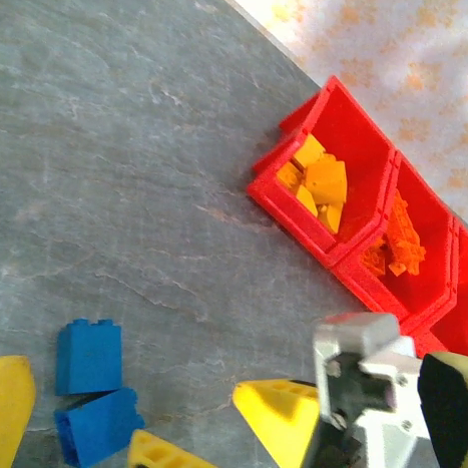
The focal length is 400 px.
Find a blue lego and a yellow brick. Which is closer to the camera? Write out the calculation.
Blue lego: at (88, 348), depth ≈ 23.6 cm
Yellow brick: at (311, 151), depth ≈ 43.3 cm
Depths: 23.6 < 43.3
Closer: blue lego
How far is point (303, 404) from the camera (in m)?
0.23
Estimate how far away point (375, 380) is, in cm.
13.6
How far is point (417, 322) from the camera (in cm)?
42.0
